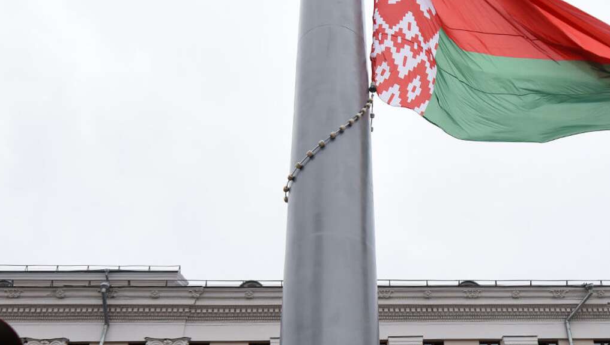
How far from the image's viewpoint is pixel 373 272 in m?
3.93

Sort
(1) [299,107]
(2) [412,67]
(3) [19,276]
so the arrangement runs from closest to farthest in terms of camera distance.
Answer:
(1) [299,107] → (2) [412,67] → (3) [19,276]

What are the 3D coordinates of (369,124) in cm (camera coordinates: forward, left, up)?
(452, -46, 33)

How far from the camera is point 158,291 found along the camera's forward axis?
86.6 ft

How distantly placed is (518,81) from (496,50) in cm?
44

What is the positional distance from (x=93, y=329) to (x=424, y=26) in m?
22.9

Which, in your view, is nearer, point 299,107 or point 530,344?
point 299,107

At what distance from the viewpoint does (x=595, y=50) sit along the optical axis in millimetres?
7000

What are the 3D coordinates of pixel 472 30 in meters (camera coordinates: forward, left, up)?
(7.20, -1.88, 1.57)

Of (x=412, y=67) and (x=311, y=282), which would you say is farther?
(x=412, y=67)

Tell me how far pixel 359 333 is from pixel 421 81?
3437 millimetres

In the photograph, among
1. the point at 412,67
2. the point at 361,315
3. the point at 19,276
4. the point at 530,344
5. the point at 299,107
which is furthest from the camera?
the point at 19,276

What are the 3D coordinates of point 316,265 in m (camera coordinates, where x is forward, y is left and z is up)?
(3.75, -0.07, -0.55)

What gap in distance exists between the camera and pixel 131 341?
25718mm

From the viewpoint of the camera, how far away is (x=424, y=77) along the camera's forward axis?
6457 millimetres

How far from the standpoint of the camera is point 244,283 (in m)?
27.9

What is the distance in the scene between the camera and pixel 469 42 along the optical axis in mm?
7130

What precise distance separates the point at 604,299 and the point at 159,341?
18.2 meters

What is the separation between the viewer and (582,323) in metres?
25.0

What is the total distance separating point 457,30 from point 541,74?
1057 mm

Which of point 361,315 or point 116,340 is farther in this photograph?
point 116,340

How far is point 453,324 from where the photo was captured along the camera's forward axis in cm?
2523

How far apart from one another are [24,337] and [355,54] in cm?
2460
